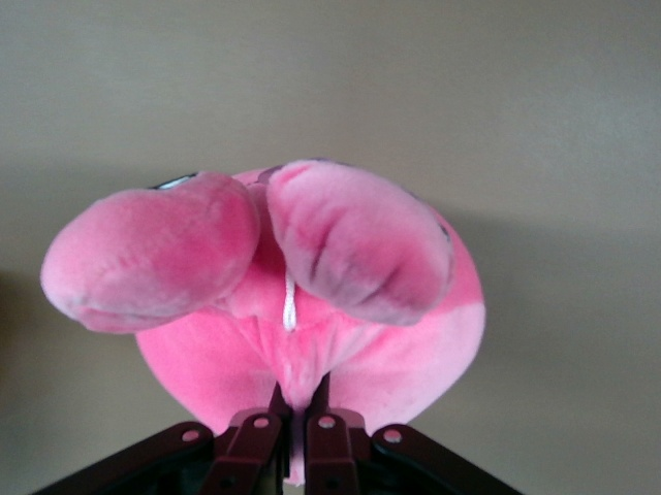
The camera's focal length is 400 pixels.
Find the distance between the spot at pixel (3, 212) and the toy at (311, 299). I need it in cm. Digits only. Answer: 32.2
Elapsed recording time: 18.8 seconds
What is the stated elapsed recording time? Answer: The stated elapsed recording time is 18.8 seconds.
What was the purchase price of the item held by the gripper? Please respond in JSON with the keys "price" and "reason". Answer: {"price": null, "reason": "The price cannot be determined from the photo."}
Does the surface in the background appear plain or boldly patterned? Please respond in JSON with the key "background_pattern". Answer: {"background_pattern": "plain"}
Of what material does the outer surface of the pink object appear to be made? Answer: Soft plush fabric
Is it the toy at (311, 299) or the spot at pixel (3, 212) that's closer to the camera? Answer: toy at (311, 299)
